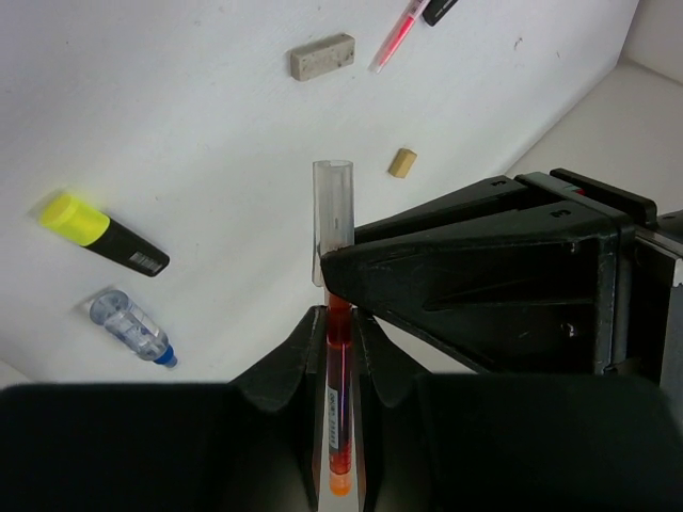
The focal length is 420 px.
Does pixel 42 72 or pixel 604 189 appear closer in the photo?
pixel 604 189

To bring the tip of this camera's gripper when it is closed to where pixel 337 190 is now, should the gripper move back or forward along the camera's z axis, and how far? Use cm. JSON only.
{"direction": "back", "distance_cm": 1.9}

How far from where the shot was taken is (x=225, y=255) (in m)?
0.406

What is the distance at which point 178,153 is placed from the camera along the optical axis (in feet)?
0.986

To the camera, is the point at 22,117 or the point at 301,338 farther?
the point at 22,117

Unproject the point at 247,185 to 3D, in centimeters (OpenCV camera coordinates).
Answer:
(-7.9, -6.0, 36.5)

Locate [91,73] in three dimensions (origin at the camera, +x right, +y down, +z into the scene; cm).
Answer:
(-13.7, -10.1, 23.2)

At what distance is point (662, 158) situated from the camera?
672mm

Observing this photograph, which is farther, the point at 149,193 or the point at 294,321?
the point at 294,321

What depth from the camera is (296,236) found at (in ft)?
1.513

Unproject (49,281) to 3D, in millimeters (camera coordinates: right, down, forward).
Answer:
(-207, 19, 299)

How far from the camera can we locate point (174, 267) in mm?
371

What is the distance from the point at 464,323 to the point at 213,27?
0.237 metres

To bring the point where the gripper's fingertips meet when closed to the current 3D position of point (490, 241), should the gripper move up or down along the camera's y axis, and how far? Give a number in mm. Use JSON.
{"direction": "up", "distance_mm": 24}

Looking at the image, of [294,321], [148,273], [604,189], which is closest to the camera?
[604,189]

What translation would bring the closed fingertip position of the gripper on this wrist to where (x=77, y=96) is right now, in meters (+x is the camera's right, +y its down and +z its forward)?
(-0.147, -0.110, 0.086)

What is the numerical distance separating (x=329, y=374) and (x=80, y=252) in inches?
9.39

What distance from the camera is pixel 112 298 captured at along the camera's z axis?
33.5 centimetres

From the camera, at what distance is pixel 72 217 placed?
264 millimetres

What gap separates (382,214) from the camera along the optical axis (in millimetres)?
557

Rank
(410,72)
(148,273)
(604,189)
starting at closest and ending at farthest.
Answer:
(604,189) → (148,273) → (410,72)

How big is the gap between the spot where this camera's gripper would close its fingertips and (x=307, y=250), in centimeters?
34.9

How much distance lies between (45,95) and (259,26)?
136 mm

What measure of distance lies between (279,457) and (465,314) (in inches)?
3.63

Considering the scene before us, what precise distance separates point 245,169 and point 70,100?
5.50 inches

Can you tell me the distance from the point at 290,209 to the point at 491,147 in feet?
1.233

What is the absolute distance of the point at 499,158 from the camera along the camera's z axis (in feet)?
2.266
